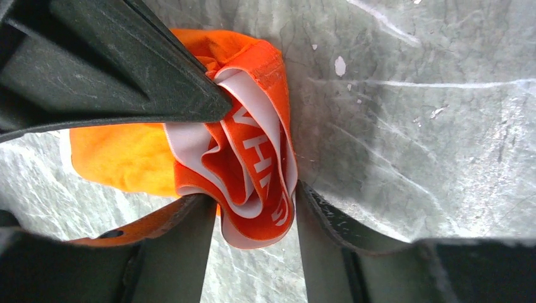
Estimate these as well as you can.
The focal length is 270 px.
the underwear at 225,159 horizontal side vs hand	Left.
